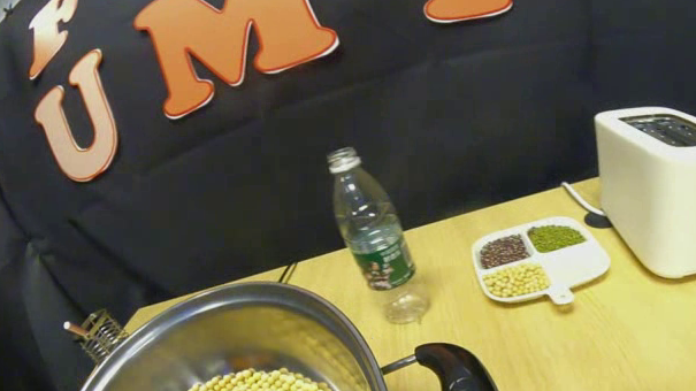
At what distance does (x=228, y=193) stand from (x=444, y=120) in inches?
16.39

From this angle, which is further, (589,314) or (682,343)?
(589,314)

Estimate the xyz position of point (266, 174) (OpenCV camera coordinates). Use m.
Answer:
(-0.149, -0.046, 0.654)

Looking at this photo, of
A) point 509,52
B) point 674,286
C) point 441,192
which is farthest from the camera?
point 441,192

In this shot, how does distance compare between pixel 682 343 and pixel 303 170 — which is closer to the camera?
pixel 682 343

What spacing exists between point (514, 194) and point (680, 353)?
1.544 feet

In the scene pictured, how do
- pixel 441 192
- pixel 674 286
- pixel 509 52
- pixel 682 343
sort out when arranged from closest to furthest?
1. pixel 682 343
2. pixel 674 286
3. pixel 509 52
4. pixel 441 192

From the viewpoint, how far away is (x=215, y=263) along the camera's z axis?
73.4 centimetres

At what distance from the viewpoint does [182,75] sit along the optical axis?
59.3cm

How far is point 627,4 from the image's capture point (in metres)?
0.450

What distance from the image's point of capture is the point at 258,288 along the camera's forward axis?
22.0 cm

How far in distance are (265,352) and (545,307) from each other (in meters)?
0.272

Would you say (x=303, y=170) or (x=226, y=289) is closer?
(x=226, y=289)

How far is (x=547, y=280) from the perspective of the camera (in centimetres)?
33.0

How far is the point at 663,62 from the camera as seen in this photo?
475 millimetres

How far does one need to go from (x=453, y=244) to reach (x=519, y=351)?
236mm

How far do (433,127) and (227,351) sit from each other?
49.9cm

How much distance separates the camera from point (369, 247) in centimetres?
35.4

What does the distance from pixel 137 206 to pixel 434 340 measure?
0.670 m

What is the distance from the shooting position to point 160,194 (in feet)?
2.241

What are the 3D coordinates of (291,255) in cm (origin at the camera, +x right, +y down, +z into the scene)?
(-11.4, 13.1, 71.2)

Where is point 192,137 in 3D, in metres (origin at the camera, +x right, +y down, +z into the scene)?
(-0.293, -0.129, 0.636)

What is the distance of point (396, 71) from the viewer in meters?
0.570
